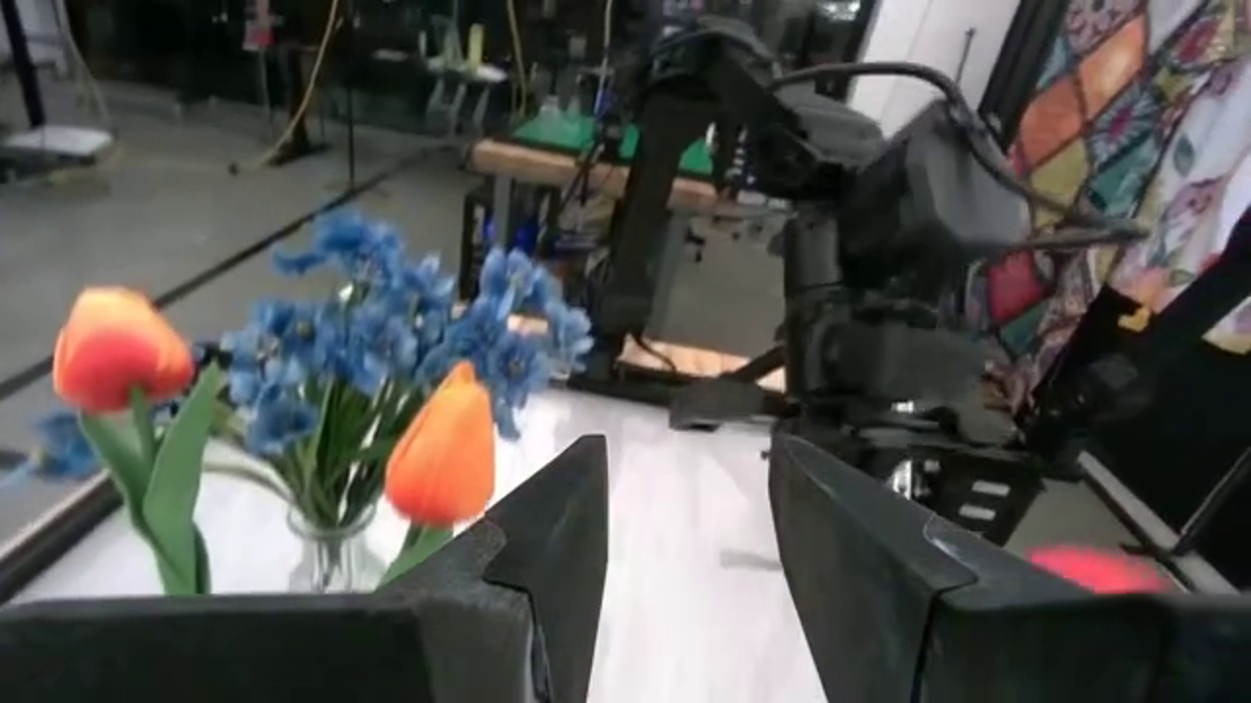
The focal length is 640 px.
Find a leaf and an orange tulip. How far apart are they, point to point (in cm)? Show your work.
Leaf: at (171, 495), depth ≈ 21.9 cm
Orange tulip: at (124, 352), depth ≈ 20.3 cm
Difference in the image plane ≈ 5.0 cm
Depth difference = 21.9 - 20.3 = 1.6 cm
Distance = sqrt(difference in the image plane^2 + depth difference^2) = sqrt(5.0^2 + 1.6^2) = 5.2 cm
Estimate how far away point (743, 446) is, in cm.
77.5
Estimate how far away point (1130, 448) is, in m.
2.577
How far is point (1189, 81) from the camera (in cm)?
242.6
